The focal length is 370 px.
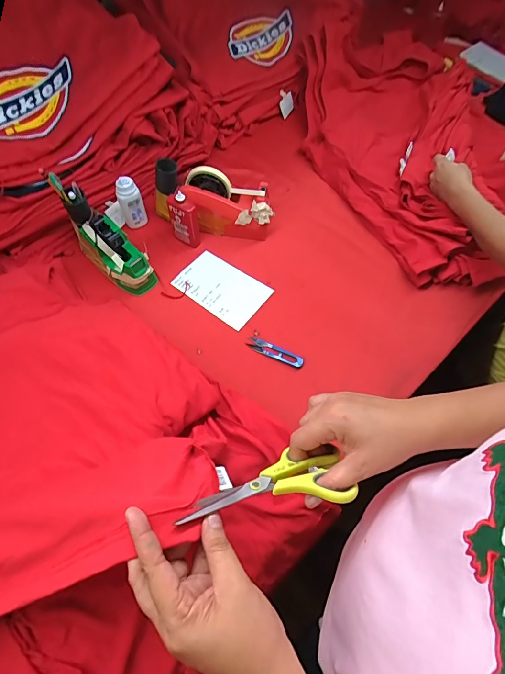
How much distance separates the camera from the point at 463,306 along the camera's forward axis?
0.712 m

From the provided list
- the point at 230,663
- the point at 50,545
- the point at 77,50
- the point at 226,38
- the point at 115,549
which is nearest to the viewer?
the point at 230,663

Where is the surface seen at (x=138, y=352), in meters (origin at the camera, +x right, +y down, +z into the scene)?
(-0.168, 0.022, 0.542)

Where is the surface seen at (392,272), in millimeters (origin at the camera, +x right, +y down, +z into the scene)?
(276, -127, 724)

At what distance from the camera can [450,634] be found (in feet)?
0.710

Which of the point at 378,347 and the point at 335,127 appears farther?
the point at 335,127

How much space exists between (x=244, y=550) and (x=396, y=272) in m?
0.556

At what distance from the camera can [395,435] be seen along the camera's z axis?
0.350m

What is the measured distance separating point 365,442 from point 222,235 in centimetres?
53.4

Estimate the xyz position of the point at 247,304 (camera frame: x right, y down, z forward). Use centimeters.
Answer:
(-0.8, -6.0, 68.2)

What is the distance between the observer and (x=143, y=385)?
512 mm

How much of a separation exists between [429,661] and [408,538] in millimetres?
93

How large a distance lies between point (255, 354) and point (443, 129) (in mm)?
689

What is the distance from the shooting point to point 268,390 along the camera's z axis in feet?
1.921

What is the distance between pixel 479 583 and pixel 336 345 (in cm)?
45.4

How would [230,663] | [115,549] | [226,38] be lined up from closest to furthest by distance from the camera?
[230,663], [115,549], [226,38]

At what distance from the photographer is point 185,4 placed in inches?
33.32

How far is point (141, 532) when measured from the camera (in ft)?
0.971

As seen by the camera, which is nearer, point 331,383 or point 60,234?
point 331,383

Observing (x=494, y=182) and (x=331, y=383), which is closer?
(x=331, y=383)

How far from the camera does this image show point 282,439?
53.4 cm

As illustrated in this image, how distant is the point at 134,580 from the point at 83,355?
33.4 centimetres

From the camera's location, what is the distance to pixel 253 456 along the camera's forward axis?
20.39 inches
